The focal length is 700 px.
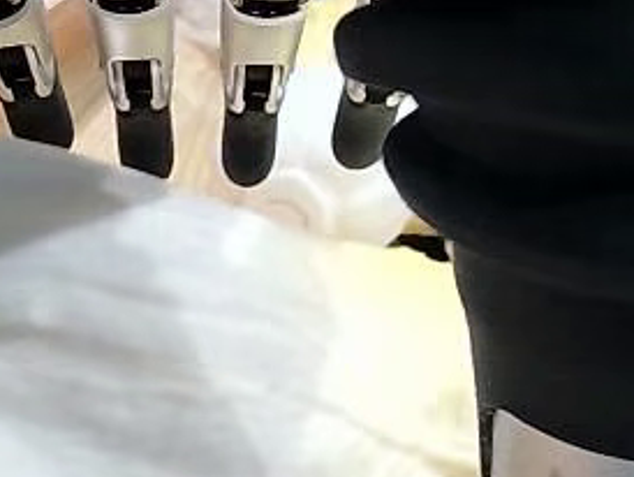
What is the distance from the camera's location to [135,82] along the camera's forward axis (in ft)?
0.51

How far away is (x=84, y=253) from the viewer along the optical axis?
0.13m

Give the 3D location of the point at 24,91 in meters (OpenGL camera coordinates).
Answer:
(-0.060, 0.030, -0.142)

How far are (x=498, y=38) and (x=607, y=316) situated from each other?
24mm

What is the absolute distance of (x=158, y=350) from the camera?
0.409 ft

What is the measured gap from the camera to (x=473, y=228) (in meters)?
0.06

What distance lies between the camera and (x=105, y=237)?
5.24 inches

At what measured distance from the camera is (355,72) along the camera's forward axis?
65 millimetres

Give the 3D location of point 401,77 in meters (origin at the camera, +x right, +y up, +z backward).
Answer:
(0.006, 0.012, -0.060)

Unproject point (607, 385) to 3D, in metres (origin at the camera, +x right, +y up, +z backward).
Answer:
(0.025, -0.013, -0.064)

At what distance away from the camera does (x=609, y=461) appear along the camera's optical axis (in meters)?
0.07

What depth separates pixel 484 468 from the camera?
79 millimetres

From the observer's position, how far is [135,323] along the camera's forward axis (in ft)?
0.41
